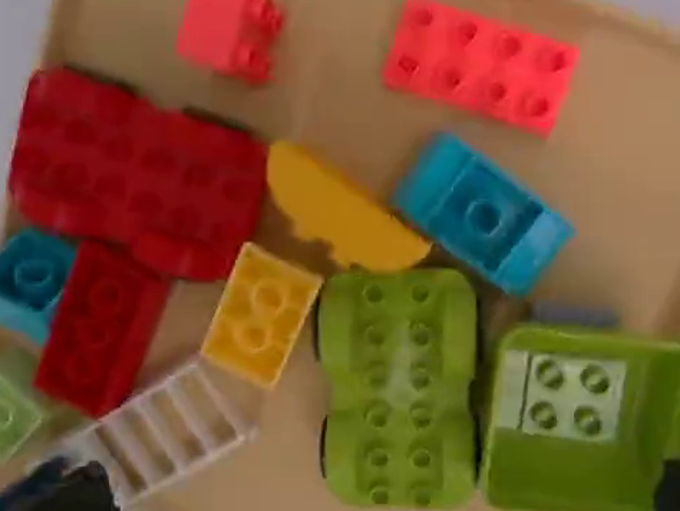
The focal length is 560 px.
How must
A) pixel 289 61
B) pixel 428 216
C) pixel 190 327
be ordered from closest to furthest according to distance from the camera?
pixel 428 216 → pixel 289 61 → pixel 190 327

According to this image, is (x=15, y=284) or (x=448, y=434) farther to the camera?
(x=15, y=284)

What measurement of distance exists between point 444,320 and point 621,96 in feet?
0.348

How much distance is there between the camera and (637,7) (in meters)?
0.201

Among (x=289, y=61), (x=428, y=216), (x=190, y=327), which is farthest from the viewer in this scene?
(x=190, y=327)

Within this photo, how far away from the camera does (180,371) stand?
0.240 metres

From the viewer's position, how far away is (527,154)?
0.211 meters

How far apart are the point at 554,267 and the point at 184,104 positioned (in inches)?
6.33

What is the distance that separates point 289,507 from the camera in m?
0.247

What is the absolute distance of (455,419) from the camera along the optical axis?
0.200m

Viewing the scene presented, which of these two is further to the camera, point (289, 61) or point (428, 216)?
point (289, 61)

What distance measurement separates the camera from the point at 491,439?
0.178 metres

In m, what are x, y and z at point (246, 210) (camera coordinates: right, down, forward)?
(-0.035, -0.017, 0.213)

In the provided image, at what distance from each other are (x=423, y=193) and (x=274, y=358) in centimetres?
8.4

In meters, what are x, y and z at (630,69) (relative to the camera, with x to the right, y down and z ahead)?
(0.106, -0.068, 0.200)

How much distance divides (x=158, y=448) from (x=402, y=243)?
0.476 feet

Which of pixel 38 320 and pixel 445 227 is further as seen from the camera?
pixel 38 320

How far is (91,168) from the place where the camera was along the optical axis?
0.218 meters

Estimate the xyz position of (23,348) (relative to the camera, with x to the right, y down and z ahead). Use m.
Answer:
(-0.140, 0.041, 0.256)

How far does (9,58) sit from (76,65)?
3.3 cm

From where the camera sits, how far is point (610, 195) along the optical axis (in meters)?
0.207

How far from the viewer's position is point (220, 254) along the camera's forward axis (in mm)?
214

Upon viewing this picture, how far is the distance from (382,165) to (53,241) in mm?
138
